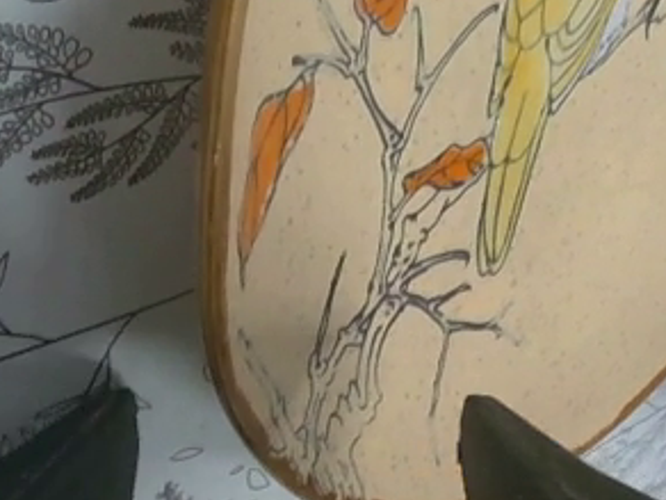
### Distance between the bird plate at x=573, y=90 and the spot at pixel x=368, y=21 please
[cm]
Approx. 6.3 cm.

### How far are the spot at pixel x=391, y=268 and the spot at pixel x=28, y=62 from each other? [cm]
Approx. 7.6 cm.

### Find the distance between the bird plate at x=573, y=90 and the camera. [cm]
Approx. 18.3 cm.

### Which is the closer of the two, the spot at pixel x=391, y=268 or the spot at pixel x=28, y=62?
The spot at pixel x=28, y=62.

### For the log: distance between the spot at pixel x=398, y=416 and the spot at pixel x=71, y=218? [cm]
Approx. 7.9 cm.

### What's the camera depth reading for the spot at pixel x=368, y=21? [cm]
Approx. 13.6 cm.

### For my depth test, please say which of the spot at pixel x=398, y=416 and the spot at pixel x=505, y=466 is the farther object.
The spot at pixel x=398, y=416.

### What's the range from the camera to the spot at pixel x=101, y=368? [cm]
Approx. 14.3 cm.

